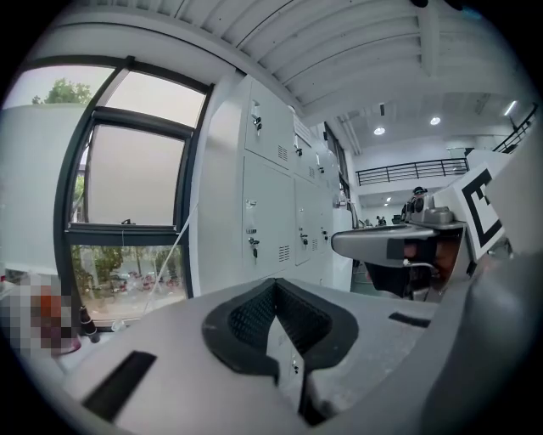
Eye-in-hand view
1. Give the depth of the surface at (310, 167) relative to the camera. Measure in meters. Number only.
0.765
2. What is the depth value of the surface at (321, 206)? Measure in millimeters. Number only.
837
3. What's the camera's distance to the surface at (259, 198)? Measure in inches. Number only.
17.3
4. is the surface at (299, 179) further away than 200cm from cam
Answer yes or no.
no
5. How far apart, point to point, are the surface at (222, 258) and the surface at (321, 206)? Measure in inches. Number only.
27.2
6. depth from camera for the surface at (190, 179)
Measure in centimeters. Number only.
83.9
